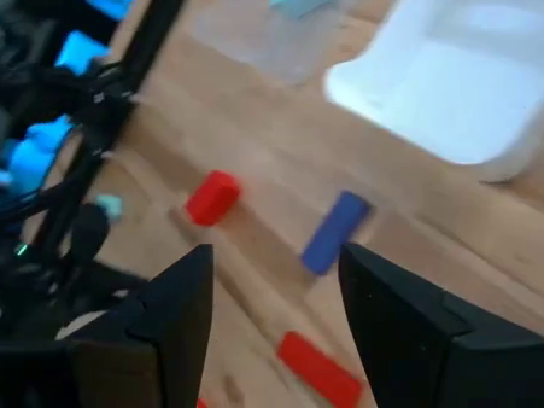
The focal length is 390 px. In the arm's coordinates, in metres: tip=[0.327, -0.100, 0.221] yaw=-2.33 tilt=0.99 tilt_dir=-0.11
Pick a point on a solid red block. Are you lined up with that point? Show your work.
Solid red block: pixel (214, 198)
Spot straight below the gripper: (485, 307)
Gap right in the image ≈ -0.230 m
Gap up in the image ≈ 0.125 m
Image right, in the arm's axes = (cos(yaw), sin(yaw)) = (cos(-2.33), sin(-2.33)) = (-0.688, -0.725)
Image up, in the arm's axes = (-sin(yaw), cos(yaw)) = (0.725, -0.688)
Move = gap right × image right + gap up × image up = -0.230 × (-0.688, -0.725) + 0.125 × (0.725, -0.688) = (0.249, 0.081) m
New position = tip + move = (0.327, -0.100) + (0.249, 0.081) = (0.576, -0.019) m
Length of the move = √(0.249² + 0.081²) = 0.262 m
Lined up (within 0.02 m)? 0.262 ≥ 0.02, so no
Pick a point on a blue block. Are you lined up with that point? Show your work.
Blue block: pixel (350, 210)
Spot straight below the gripper: (485, 307)
Gap right in the image ≈ -0.083 m
Gap up in the image ≈ 0.084 m
Image right, in the arm's axes = (cos(yaw), sin(yaw)) = (cos(-2.33), sin(-2.33)) = (-0.688, -0.725)
Image up, in the arm's axes = (-sin(yaw), cos(yaw)) = (0.725, -0.688)
Move = gap right × image right + gap up × image up = -0.083 × (-0.688, -0.725) + 0.084 × (0.725, -0.688) = (0.118, 0.002) m
New position = tip + move = (0.327, -0.100) + (0.118, 0.002) = (0.445, -0.098) m
Length of the move = √(0.118² + 0.002²) = 0.118 m
Lined up (within 0.02 m)? 0.118 ≥ 0.02, so no
